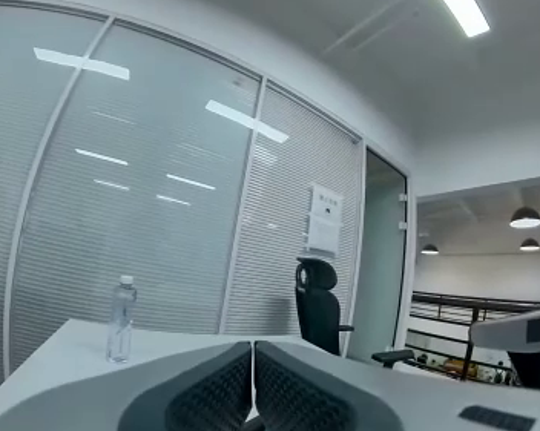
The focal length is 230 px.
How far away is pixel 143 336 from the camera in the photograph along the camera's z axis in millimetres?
680

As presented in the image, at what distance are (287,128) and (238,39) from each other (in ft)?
2.57

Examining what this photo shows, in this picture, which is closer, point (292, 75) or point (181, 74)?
point (181, 74)

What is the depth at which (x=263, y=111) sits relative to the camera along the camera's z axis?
1.52 metres

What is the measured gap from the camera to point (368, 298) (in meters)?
2.32

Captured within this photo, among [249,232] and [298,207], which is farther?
[298,207]

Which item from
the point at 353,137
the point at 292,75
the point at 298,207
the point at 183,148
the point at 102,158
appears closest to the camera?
the point at 102,158

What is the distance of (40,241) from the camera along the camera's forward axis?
2.487ft

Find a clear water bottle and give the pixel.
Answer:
[123,319]

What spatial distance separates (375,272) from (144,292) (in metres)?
2.25

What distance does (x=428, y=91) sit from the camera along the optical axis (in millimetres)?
2668

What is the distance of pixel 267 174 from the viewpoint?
4.811 feet

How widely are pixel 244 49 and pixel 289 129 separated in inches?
27.32

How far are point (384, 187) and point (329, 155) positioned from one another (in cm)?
119.4

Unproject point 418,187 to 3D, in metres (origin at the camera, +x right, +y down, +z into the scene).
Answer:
(1.780, -0.350, 2.566)

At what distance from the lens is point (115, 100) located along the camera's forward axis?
3.333ft

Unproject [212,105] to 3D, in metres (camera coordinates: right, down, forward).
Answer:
(-0.339, -0.677, 1.317)

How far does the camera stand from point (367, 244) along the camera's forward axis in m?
2.48
